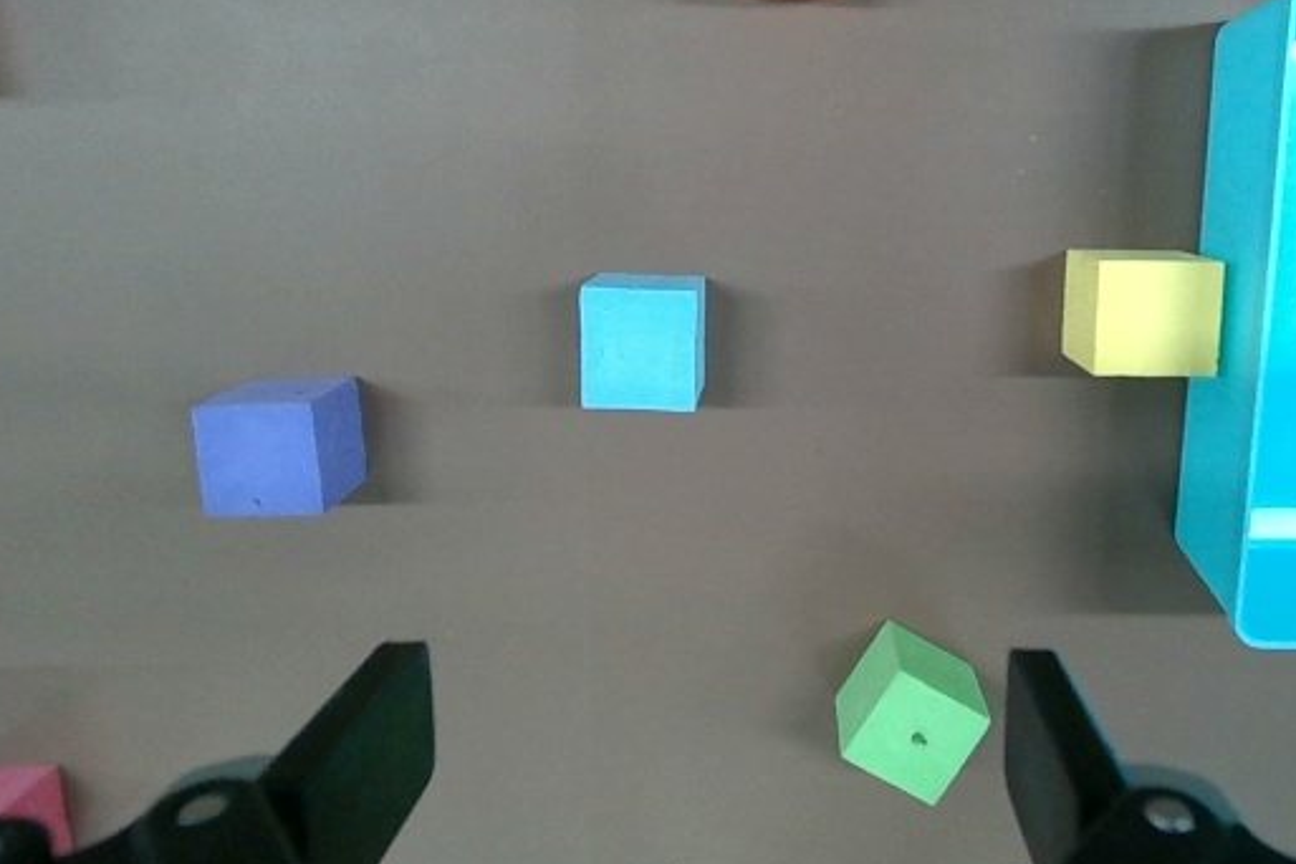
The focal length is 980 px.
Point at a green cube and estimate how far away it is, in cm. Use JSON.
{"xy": [913, 708], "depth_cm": 53.0}
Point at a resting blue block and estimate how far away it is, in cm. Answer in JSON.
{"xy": [276, 443], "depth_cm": 49.9}
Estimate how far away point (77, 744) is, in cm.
58.8
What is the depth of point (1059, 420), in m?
0.56
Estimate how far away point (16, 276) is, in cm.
54.2
